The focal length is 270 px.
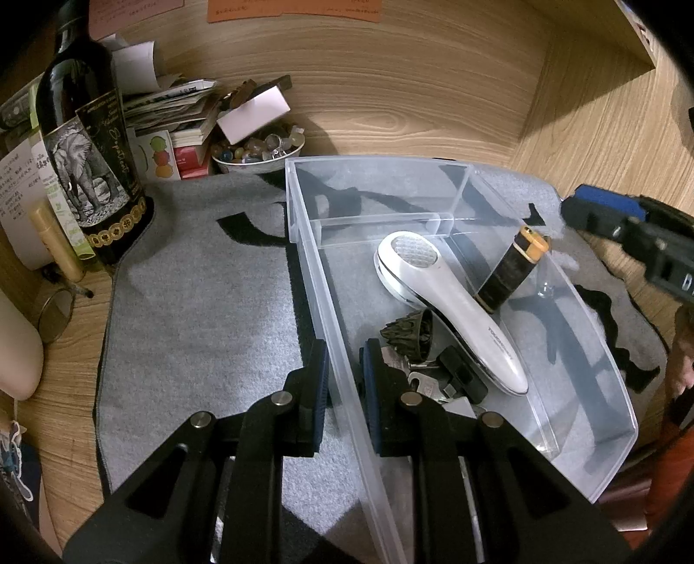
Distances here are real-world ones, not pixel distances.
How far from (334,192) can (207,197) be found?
0.13 meters

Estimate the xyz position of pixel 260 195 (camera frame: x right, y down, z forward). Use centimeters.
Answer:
(-8.4, -8.3, 24.2)

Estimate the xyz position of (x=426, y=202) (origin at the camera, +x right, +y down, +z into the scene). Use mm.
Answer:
(71, -69, 223)

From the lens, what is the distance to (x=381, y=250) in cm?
17.9

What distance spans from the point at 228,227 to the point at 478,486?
9.56 inches

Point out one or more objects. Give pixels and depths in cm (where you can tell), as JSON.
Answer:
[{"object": "grey mat", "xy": [195, 304], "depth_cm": 17.1}, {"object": "clear plastic bin", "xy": [434, 162]}, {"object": "dark wine bottle", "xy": [86, 164]}, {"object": "orange cap", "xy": [535, 246], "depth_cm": 13.9}, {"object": "black fob", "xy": [464, 375], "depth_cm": 15.1}]

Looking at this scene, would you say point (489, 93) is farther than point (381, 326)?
Yes

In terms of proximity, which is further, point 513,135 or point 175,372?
point 513,135

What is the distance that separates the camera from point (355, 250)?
0.726 feet

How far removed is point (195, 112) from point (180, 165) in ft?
0.18

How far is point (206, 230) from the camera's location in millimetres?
212

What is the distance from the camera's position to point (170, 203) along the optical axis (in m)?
0.20

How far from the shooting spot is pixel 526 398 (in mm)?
153

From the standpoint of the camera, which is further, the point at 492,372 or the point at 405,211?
the point at 405,211

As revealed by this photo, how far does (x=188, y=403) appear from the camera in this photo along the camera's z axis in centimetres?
12.8

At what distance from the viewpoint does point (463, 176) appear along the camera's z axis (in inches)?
8.14

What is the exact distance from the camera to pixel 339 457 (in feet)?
0.41

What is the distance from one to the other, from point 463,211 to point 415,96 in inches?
8.47
